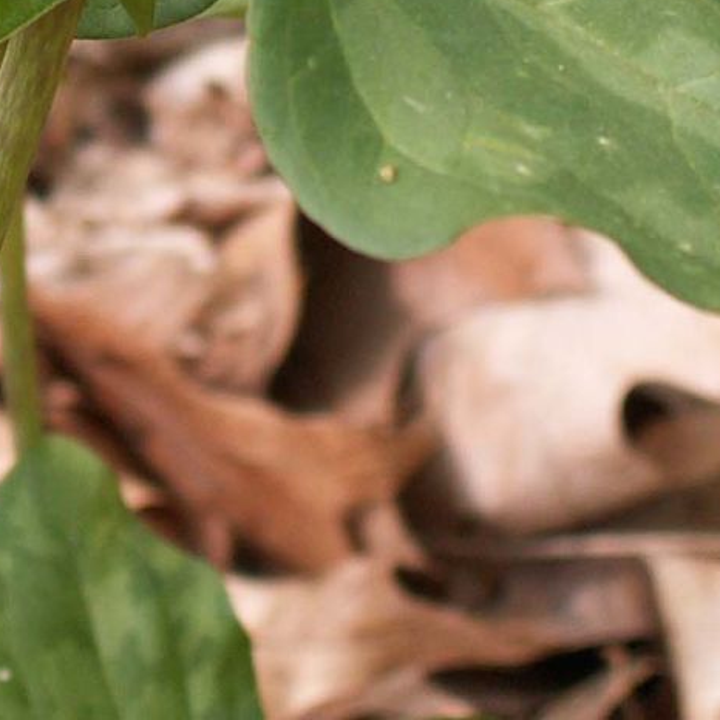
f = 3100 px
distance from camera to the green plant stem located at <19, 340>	13 inches
